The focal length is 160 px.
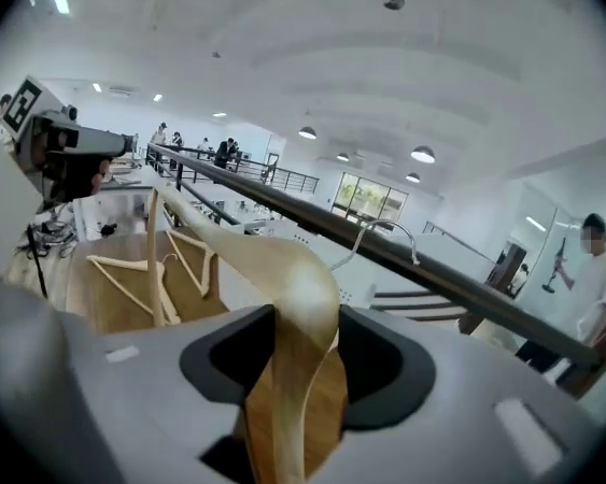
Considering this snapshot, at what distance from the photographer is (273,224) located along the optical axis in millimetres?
528

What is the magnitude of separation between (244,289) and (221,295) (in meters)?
0.144

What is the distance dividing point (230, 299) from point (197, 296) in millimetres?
119

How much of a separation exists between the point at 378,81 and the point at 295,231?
13.687 ft

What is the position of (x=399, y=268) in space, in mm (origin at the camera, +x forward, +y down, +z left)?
(407, 77, -266)

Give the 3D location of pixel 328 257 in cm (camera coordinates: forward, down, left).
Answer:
(52.6, 5.2, -8.4)

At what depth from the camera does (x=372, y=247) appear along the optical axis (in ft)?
1.449

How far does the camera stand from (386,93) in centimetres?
256.9

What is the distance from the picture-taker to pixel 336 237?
498 millimetres

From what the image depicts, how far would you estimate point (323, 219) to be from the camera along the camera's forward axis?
0.513 metres

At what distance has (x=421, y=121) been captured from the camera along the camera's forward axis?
9.530 feet

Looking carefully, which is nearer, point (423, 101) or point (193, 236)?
point (193, 236)

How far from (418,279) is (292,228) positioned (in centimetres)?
41.6

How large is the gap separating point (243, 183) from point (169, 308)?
0.558 metres

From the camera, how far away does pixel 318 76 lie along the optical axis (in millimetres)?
2848

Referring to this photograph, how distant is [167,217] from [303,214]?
1.980m

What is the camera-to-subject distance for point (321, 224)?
1.692 ft

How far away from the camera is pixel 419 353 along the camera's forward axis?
0.188 feet

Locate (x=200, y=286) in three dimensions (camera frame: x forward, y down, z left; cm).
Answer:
(45.0, 14.1, 31.1)
